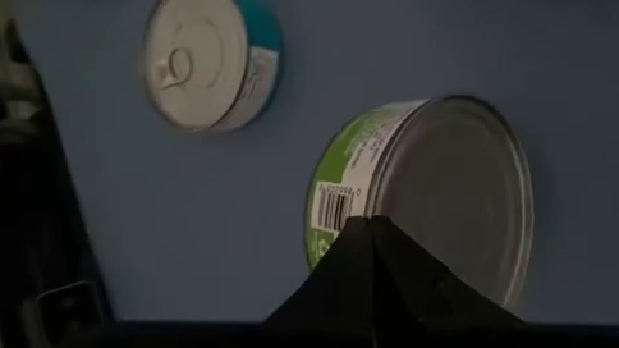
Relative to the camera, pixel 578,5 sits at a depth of sixteen centimetres.
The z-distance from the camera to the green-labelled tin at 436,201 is twelve centimetres.
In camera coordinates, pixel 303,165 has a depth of twenty-three centimetres.
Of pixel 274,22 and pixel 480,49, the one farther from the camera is pixel 274,22.
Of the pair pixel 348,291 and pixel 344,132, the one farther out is pixel 344,132.
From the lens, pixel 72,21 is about thirty-four centimetres away.
